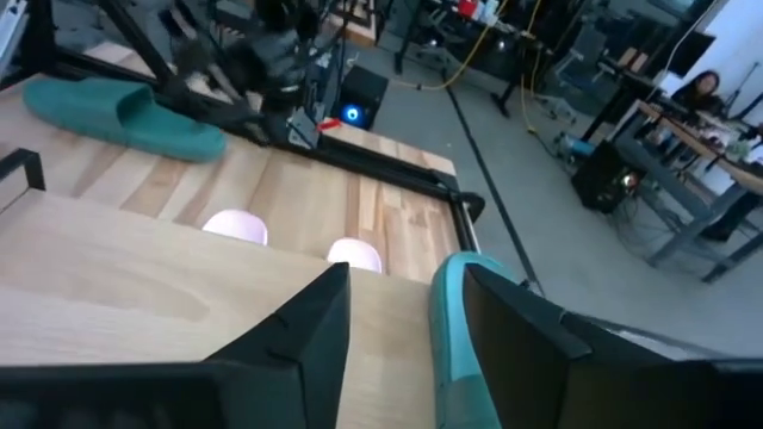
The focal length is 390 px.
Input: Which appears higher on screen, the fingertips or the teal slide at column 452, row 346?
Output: The fingertips are higher in the photo.
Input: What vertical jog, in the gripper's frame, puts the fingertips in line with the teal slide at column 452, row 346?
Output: You'd move 114 millimetres down.
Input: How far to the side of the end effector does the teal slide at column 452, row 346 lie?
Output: About 37 millimetres to the right.
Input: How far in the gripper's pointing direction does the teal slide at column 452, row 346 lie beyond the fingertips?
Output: Approximately 111 millimetres.
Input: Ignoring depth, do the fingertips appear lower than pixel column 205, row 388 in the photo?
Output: No.
